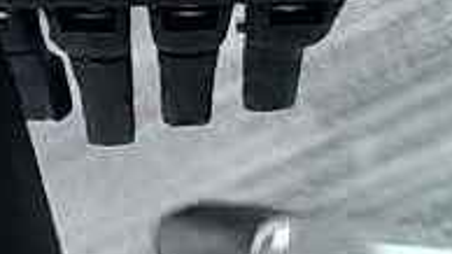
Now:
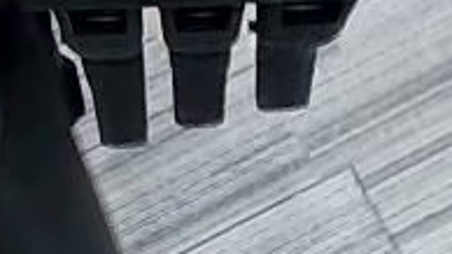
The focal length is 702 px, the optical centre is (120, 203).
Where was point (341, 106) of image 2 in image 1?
out of view
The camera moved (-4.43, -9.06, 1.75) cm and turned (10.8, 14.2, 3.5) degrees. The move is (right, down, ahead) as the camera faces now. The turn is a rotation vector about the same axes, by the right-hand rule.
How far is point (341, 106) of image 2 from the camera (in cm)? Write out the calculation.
Same point in image 1: out of view, so can't triangulate
Depth ≈ 58.0 cm
